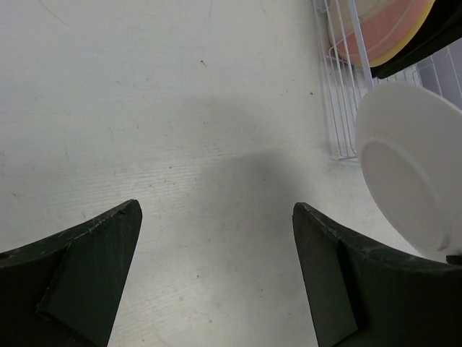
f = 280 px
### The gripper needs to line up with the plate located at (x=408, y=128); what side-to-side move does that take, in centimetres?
14.2 centimetres right.

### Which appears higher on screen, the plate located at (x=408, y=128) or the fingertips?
The plate located at (x=408, y=128).

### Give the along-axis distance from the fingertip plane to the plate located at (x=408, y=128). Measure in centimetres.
Approximately 8.1 centimetres.

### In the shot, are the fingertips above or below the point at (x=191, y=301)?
Above.

